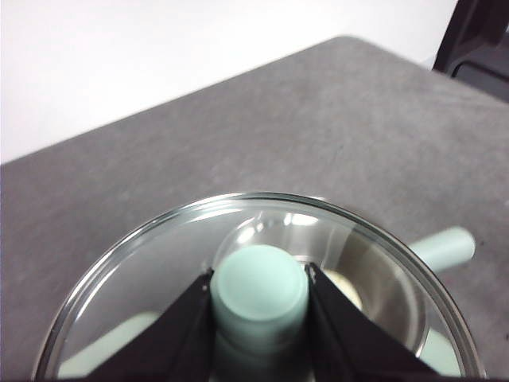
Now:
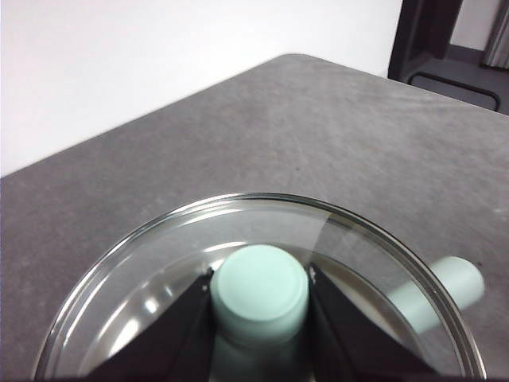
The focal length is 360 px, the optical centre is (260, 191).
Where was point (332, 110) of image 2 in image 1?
[378, 96]
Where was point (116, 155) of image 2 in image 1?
[192, 117]
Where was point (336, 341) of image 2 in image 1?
on the gripper
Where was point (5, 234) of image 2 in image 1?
[111, 171]
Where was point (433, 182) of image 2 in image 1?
[457, 172]
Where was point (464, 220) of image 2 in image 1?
[477, 207]
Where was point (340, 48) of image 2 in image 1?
[393, 32]
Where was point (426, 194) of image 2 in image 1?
[449, 181]
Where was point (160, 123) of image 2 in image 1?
[227, 93]
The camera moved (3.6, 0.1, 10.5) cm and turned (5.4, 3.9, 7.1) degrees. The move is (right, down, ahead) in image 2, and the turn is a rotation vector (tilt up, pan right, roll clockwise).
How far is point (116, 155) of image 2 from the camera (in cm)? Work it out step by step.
In image 1: (192, 117)
Lens distortion: small
Corrected for the turn = (192, 117) rotated by (-5.4, -3.9, -7.1) degrees = (161, 161)
Shift in x = 161 − 116 = 45 px
Pixels from centre = 161 − 260 = -99 px
Depth = (focal length × move right − pixels from centre × move ahead) ÷ shift = (360 × 3.6 − (-99) × 10.5) ÷ 45 = (1296 − (-1039.5)) ÷ 45 = 2335.5 ÷ 45 = 51.9 cm
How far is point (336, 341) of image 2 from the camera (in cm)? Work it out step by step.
In image 1: it moves with the camera, so can't triangulate
Estimated depth ≈ 8.7 cm
